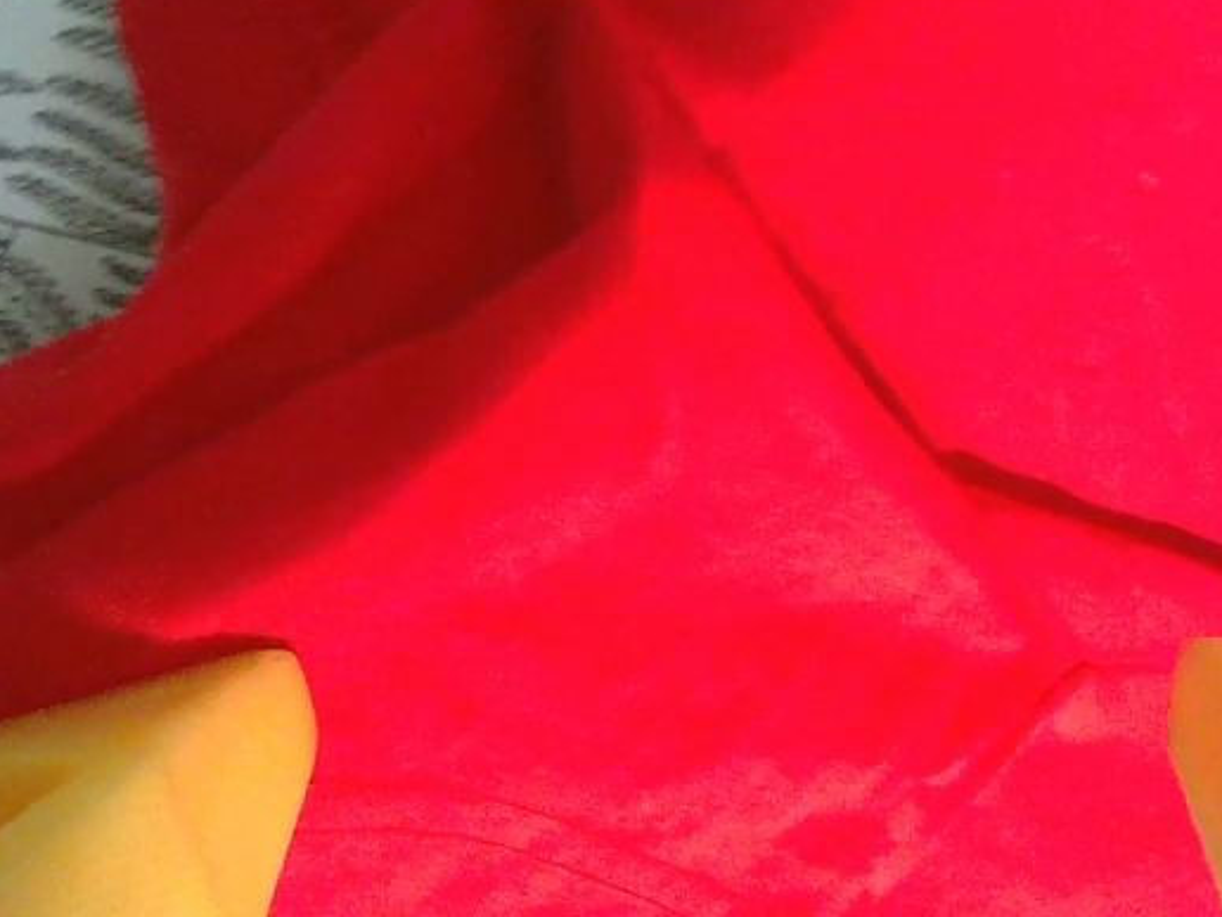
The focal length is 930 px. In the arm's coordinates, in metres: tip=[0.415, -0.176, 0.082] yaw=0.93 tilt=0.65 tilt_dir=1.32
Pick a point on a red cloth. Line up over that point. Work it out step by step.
Red cloth: pixel (756, 231)
Going straight down, the gripper lands at: (503, 498)
Gap right in the image ~ 0.046 m
Gap up in the image ~ 0.039 m
Image right, in the arm's axes = (cos(yaw), sin(yaw)) = (cos(0.93), sin(0.93)) = (0.598, 0.802)
Image up, in the arm's axes = (-sin(yaw), cos(yaw)) = (-0.802, 0.598)
Move = gap right * image right + gap up * image up = 0.046 * (0.598, 0.802) + 0.039 * (-0.802, 0.598) = (-0.004, 0.060) m
Target = tip + move = (0.415, -0.176) + (-0.004, 0.060) = (0.411, -0.116) m
Distance to move = sqrt((-0.004)**2 + 0.060**2) = 0.060 m
Lined up to begin with (within 0.02 m)? 0.060 >= 0.02, so no
